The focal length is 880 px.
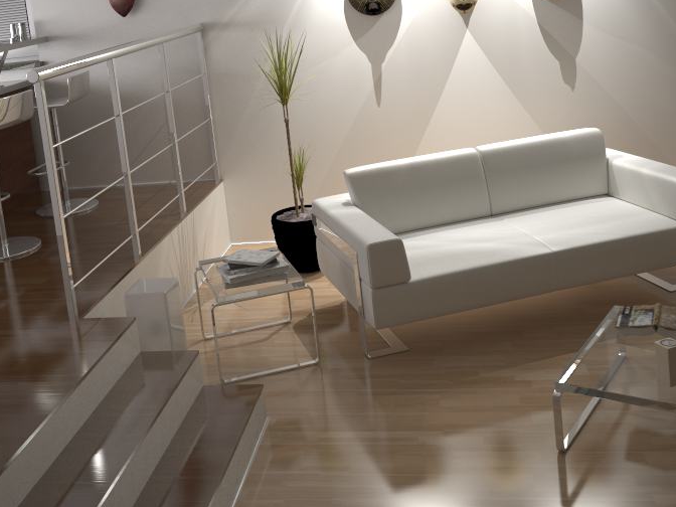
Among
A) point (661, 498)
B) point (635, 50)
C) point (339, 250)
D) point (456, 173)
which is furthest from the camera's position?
point (635, 50)

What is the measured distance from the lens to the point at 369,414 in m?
3.70

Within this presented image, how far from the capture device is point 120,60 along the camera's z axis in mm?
5684

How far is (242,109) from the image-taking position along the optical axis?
5.68 meters

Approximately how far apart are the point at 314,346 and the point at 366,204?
29.0 inches

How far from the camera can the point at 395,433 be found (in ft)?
11.7

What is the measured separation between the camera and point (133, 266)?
4297mm

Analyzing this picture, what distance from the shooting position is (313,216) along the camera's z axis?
465cm

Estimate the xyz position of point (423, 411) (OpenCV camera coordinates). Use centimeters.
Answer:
(33, 61, 368)

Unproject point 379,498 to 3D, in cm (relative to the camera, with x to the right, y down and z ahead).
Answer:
(13, 80, 317)

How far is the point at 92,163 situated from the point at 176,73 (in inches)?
34.9

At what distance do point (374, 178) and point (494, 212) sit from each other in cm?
67

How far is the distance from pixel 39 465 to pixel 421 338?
1975mm

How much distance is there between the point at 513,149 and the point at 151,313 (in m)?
2.08

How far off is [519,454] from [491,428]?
0.65 ft

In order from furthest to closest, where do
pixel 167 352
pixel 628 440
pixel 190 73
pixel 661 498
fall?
pixel 190 73 > pixel 167 352 > pixel 628 440 > pixel 661 498

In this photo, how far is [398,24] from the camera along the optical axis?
537 cm

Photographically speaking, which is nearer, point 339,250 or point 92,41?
point 339,250

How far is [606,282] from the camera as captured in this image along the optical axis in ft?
15.6

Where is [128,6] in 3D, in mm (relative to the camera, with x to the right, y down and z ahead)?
(-1361, -1582, 5488)

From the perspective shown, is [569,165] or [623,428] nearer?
[623,428]

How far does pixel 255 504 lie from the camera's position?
10.5 feet

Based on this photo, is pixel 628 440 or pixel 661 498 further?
pixel 628 440
